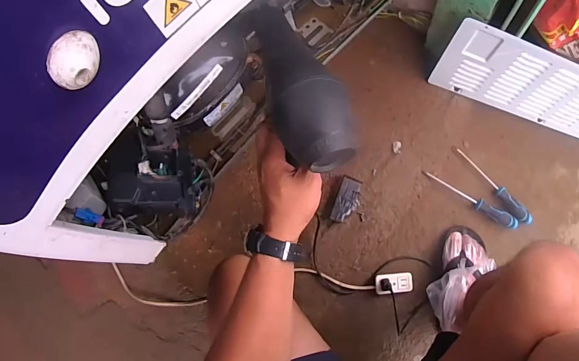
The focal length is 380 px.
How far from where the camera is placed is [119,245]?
0.44m

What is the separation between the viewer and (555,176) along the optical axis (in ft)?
2.59

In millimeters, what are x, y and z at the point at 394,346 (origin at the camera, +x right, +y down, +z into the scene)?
(211, 389, 793)

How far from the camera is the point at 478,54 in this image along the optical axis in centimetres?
66.3

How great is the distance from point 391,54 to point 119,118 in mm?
735

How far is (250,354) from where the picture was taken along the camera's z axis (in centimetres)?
39.4

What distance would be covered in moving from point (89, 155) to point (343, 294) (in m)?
0.65

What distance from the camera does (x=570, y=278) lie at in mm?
317

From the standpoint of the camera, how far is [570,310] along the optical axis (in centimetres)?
31.3

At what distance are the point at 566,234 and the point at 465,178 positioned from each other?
0.31 m

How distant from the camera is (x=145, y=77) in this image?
0.30 meters

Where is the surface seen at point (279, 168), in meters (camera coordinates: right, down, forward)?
(-0.012, -0.013, 0.438)

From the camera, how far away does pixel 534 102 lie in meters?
0.73

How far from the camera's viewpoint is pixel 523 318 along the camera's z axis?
332 mm

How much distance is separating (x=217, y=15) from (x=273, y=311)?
310mm

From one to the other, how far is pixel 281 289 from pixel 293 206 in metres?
0.10

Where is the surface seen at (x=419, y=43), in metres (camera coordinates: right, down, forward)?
(0.309, -0.330, 0.841)
